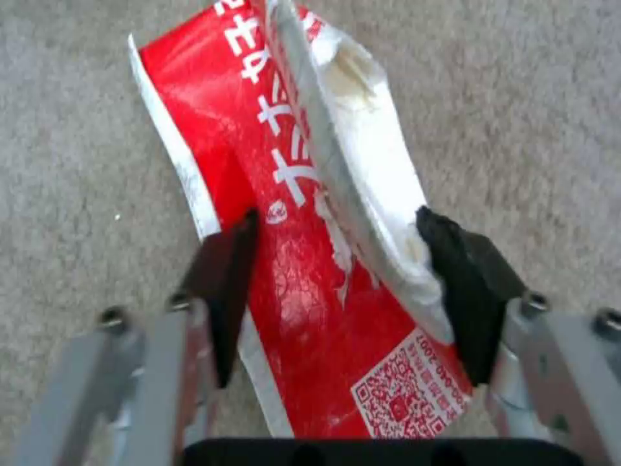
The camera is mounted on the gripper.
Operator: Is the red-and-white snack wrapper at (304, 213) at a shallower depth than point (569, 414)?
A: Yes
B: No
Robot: B: No
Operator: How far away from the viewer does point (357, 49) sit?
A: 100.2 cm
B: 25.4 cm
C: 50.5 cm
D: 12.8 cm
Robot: D: 12.8 cm
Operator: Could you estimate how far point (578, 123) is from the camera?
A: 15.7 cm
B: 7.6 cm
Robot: A: 15.7 cm
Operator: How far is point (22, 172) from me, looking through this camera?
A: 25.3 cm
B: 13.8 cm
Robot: B: 13.8 cm
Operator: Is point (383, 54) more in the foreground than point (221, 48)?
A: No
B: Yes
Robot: A: No
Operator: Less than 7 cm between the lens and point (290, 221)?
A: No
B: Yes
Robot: A: No
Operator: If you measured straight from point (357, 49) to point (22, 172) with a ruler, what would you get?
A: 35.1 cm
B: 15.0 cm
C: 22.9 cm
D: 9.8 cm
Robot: B: 15.0 cm
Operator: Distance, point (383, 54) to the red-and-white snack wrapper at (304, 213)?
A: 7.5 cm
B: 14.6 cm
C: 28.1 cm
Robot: A: 7.5 cm
